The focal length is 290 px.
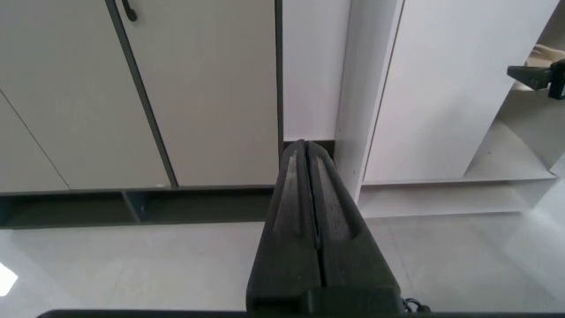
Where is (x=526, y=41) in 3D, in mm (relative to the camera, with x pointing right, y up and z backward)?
(425, 210, -498)

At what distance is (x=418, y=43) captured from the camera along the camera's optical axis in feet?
1.61

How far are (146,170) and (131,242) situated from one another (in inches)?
8.88

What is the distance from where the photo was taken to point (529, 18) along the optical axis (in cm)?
47.4

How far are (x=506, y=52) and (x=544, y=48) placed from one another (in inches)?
13.78

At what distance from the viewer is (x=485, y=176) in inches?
28.10

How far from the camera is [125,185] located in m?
0.68

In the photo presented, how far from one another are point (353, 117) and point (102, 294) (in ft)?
2.33

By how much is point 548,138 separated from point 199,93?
83.9 cm

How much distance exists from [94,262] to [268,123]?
553mm

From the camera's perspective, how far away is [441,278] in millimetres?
676

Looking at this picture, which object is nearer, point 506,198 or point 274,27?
point 274,27

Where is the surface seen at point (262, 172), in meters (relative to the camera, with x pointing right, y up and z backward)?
(-0.040, -0.021, -0.661)

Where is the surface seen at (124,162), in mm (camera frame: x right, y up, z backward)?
(-339, 1, -634)

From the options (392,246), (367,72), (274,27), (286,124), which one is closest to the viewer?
(274,27)

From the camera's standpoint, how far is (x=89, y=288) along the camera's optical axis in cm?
66.3

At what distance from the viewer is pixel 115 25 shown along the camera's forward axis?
0.46 m

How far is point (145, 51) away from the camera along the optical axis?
484 millimetres

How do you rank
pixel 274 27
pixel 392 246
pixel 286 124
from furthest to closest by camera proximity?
pixel 286 124 → pixel 392 246 → pixel 274 27

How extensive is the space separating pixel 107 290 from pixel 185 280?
0.578 feet

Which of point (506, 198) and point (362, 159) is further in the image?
point (506, 198)

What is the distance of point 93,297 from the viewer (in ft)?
2.13
